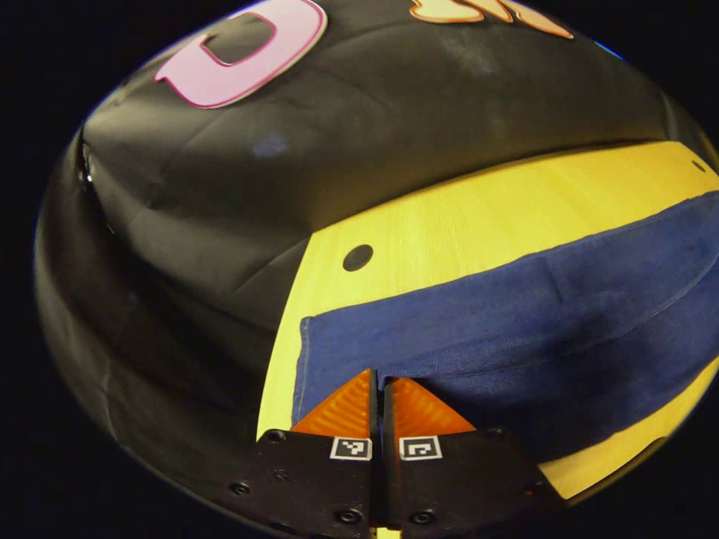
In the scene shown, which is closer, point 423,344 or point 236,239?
point 423,344

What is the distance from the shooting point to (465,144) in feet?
1.139

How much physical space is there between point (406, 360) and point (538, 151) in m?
0.461

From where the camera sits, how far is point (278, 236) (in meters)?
0.555

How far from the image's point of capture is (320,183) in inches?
17.38

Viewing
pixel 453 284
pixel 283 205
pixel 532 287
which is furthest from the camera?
pixel 283 205

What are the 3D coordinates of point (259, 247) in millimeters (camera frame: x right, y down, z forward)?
(-255, -63, 582)

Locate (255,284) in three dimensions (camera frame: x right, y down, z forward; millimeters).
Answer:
(-303, 46, 667)

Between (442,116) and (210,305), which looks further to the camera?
(210,305)

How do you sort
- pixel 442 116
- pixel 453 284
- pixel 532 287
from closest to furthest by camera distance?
pixel 532 287
pixel 453 284
pixel 442 116

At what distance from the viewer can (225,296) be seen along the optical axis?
0.674m

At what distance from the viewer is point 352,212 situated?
19.55 inches

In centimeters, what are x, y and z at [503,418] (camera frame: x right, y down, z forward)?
(9.6, 11.9, 11.7)

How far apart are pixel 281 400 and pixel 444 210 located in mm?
386

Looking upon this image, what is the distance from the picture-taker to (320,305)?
346 millimetres

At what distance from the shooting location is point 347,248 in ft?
1.358

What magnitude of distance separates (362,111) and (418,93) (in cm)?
9.4

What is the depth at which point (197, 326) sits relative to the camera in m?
0.552

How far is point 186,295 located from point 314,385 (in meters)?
0.570

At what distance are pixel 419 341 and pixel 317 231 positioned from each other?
0.403 m

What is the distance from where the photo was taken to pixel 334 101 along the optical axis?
0.295 meters

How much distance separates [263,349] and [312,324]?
18.08 inches

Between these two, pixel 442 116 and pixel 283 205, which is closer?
pixel 442 116
